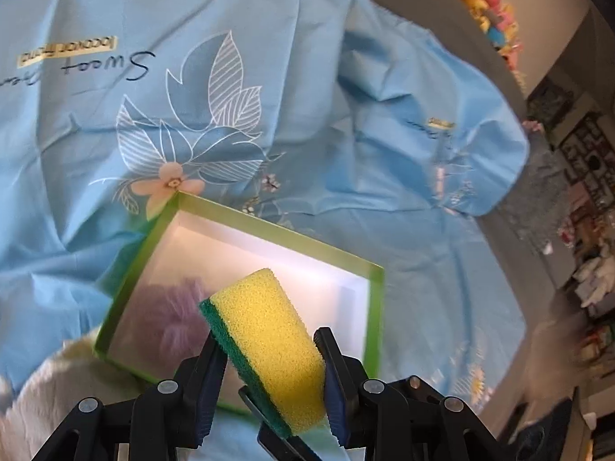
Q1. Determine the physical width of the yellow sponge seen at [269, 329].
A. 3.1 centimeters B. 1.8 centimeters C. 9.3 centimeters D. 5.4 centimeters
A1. A

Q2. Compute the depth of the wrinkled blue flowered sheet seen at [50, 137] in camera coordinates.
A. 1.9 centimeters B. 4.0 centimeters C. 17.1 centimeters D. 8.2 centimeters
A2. C

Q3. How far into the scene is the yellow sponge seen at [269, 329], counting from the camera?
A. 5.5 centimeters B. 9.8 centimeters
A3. B

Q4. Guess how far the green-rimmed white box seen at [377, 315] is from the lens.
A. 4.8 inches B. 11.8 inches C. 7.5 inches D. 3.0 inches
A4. B

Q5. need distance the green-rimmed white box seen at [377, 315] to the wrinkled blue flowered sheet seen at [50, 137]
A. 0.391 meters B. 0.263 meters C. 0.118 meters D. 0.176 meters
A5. A

